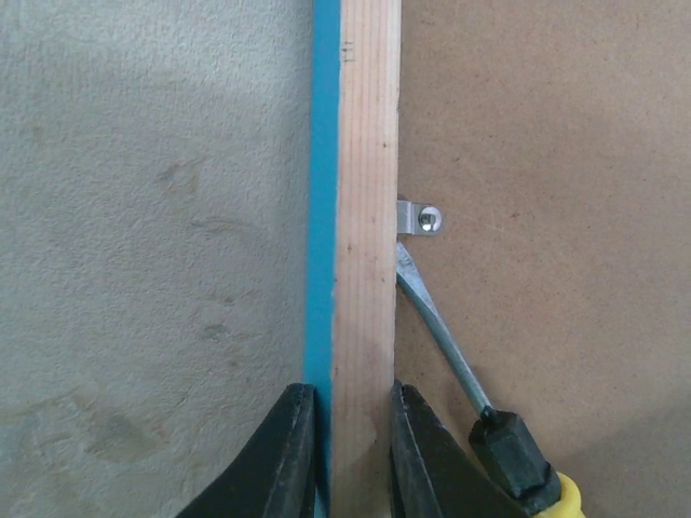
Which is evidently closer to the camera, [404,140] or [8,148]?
[8,148]

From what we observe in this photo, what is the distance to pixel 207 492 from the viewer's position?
0.179 feet

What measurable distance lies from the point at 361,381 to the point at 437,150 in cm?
5.9

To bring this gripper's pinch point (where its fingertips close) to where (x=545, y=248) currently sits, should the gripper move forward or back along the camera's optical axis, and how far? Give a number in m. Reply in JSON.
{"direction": "forward", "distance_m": 0.021}

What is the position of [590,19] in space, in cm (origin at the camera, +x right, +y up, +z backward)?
(7.3, 7.2, -12.5)

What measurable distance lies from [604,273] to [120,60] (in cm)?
13.8

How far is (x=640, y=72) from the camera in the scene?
132 mm

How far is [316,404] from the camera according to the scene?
92mm

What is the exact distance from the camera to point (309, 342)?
9.8 centimetres

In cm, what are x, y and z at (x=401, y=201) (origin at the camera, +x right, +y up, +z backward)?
(1.3, 1.4, -10.0)

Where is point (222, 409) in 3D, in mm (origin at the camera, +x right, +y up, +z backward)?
(-28, -34, -95)

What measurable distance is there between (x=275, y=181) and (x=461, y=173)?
0.154 feet

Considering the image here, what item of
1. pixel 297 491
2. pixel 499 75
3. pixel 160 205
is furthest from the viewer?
pixel 499 75

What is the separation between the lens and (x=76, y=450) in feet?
0.279

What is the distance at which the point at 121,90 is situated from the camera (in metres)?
0.089

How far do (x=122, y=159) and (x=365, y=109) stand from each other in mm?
52

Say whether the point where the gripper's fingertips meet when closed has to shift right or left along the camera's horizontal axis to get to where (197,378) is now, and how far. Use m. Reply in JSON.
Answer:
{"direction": "left", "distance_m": 0.035}

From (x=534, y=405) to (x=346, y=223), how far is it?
0.075m

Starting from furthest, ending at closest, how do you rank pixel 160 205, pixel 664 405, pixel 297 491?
pixel 664 405 > pixel 160 205 > pixel 297 491

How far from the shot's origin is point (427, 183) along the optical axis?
10.4cm

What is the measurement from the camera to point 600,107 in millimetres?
125

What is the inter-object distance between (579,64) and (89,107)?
0.425ft

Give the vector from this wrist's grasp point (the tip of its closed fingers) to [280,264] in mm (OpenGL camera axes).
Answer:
(-17, 33, -5)

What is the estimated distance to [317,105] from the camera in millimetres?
98

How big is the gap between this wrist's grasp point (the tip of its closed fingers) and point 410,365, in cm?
1.8

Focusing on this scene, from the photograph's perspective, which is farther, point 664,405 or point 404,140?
point 664,405

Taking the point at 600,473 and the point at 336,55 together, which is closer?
the point at 336,55
